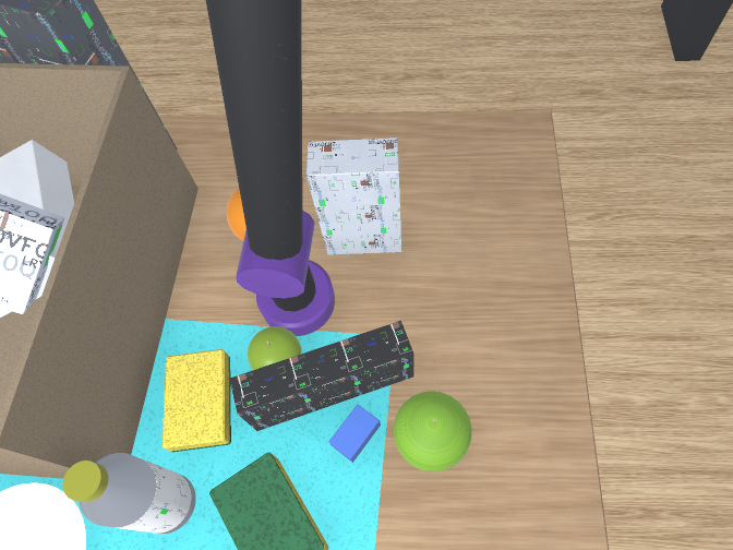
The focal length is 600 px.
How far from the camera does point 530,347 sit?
686mm

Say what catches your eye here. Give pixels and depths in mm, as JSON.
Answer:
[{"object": "sponge", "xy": [266, 510], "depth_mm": 590}, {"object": "box", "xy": [323, 377], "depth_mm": 600}]

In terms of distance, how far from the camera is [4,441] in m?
0.463

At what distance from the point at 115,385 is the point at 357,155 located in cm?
34.3

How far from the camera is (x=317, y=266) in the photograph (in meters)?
0.711

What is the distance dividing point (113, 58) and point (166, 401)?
38.6 cm

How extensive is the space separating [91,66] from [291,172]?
0.311 m

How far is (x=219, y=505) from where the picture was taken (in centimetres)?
59.5

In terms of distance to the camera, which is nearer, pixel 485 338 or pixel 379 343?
pixel 379 343

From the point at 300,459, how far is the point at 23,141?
512mm

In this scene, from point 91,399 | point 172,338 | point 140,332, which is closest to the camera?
point 91,399

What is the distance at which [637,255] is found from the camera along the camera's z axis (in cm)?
173.7

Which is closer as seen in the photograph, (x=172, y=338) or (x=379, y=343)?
(x=379, y=343)

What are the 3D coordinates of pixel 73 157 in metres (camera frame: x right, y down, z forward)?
(-0.369, -0.148, 0.765)

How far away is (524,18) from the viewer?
2.186m

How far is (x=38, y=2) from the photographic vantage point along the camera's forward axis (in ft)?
1.923

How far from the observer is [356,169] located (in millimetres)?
603

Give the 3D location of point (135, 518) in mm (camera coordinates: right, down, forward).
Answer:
(-200, 211, 524)
